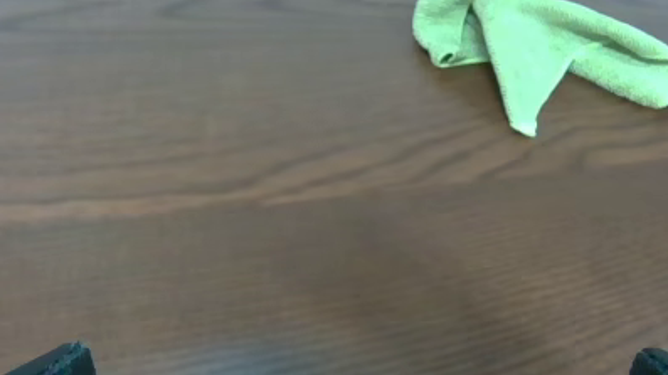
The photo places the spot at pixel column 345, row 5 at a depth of 525 millimetres.
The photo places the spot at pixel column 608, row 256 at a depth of 309 millimetres.
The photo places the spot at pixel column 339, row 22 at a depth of 500 millimetres.
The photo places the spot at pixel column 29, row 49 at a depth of 435 millimetres.
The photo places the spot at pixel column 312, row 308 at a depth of 273 millimetres.
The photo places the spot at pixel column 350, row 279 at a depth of 287 millimetres.
